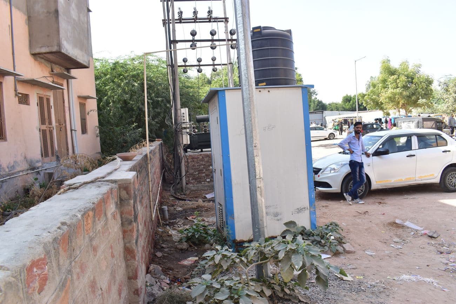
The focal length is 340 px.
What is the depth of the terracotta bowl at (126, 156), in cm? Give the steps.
Edges: (116, 155), (137, 153)
Real size ≈ 31.0 cm
Size in pixels = sqrt((137 - 116)^2 + (155 - 153)^2) = 21 px
Distance = focal length * real size / size in pixels = 340 * 31.0 / 21 = 501.9 cm
